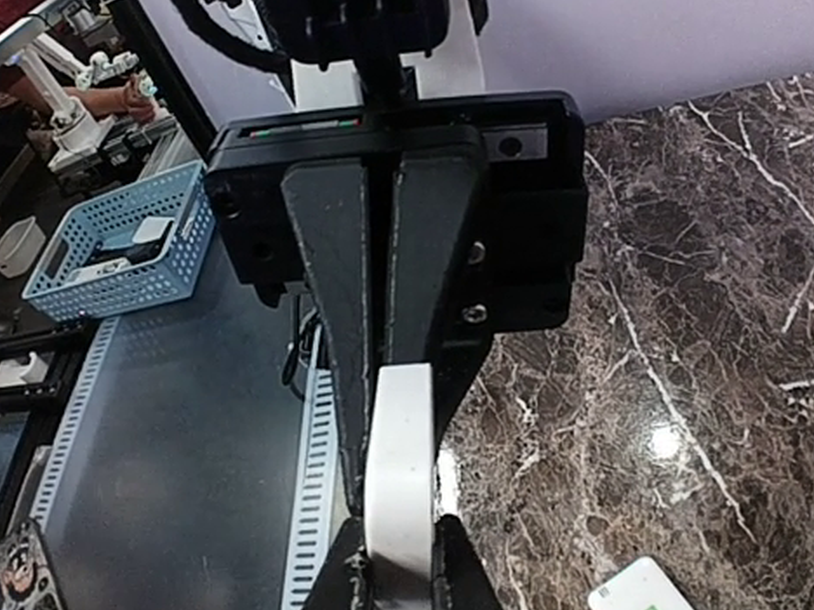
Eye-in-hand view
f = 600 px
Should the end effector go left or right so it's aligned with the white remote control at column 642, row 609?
Right for the white remote control at column 642, row 609.

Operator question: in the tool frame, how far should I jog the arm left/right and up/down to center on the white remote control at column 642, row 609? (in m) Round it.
It's 0.16m right and 0.27m down.

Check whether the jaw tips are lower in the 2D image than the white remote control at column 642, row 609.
No.

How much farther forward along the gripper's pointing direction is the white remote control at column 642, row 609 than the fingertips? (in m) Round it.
The white remote control at column 642, row 609 is 0.12m ahead.

